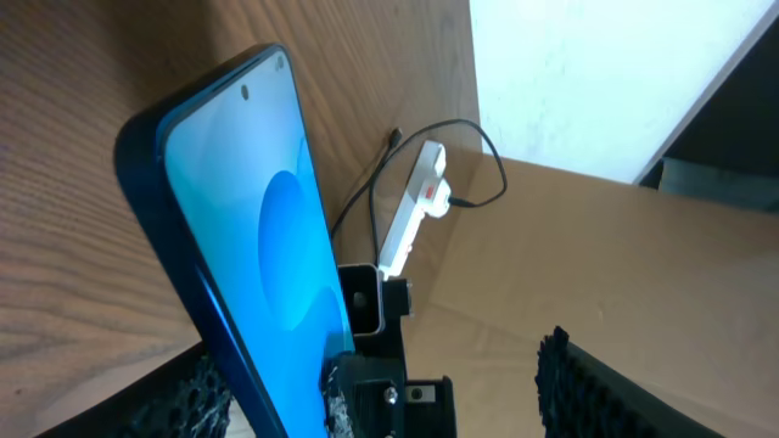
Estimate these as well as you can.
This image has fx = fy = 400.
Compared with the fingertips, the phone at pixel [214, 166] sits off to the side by 3 centimetres to the left.
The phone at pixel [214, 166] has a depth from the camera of 7 centimetres.
